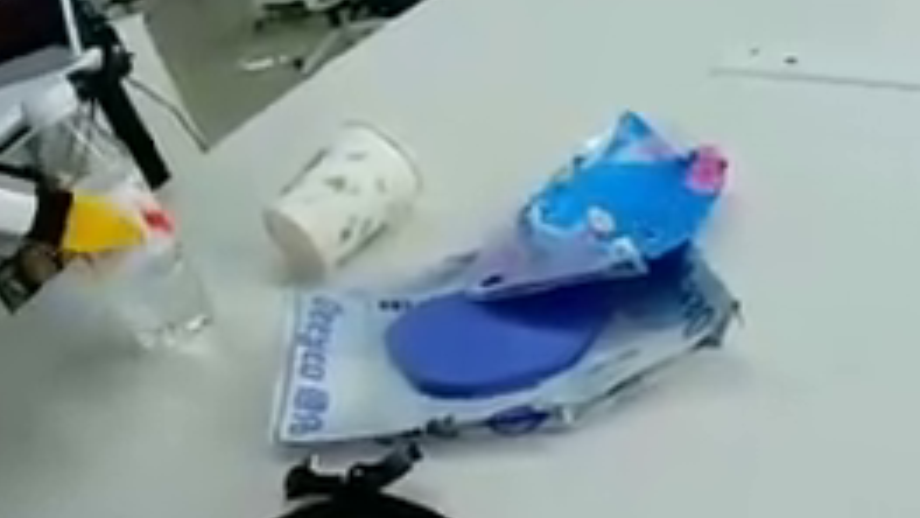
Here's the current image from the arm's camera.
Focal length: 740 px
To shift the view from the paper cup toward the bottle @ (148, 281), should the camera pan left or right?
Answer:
Left.
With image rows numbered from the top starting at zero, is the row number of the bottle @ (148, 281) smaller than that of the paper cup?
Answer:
No.
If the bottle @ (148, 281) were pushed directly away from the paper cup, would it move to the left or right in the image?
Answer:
Left.
